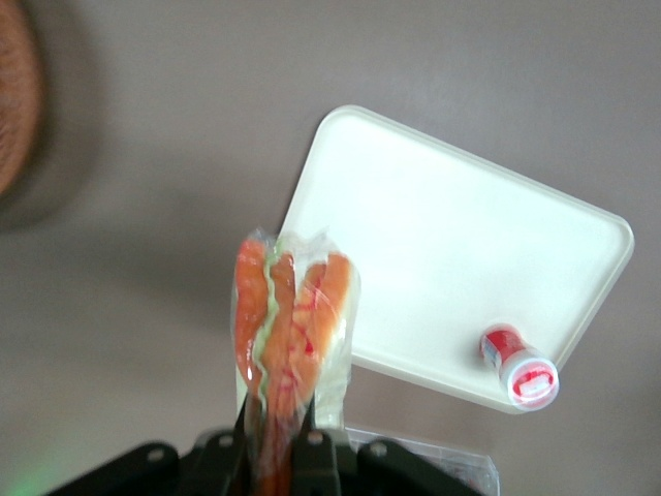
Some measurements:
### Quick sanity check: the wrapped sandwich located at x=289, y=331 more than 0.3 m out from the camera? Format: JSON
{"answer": false}

